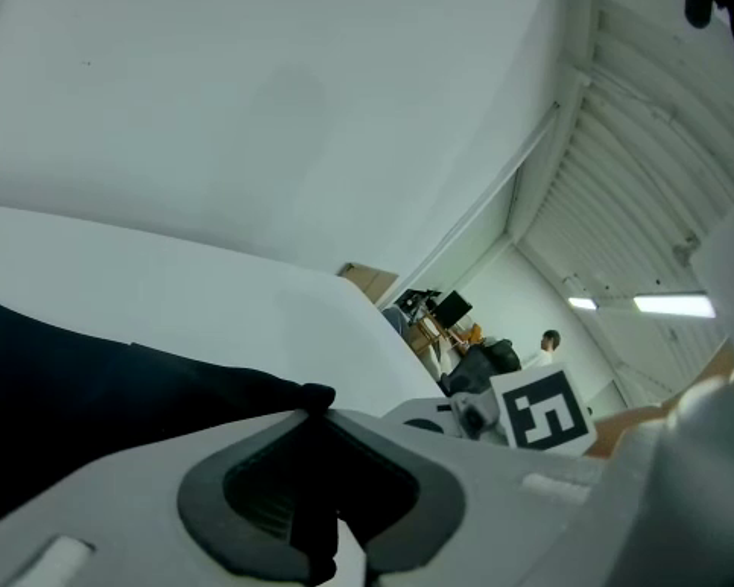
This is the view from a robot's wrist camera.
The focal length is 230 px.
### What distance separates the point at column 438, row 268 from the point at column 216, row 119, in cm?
285.7 centimetres

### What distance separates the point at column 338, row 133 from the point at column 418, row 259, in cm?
110.3 centimetres

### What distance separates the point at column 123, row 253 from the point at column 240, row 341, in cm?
20.5 centimetres

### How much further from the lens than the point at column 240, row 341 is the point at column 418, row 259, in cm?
123.7 centimetres

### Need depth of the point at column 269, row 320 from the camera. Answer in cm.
32.2 centimetres

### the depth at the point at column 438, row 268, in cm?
289.9 centimetres

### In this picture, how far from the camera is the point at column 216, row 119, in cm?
28.0 centimetres

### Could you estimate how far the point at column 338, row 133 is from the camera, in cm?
47.2 centimetres

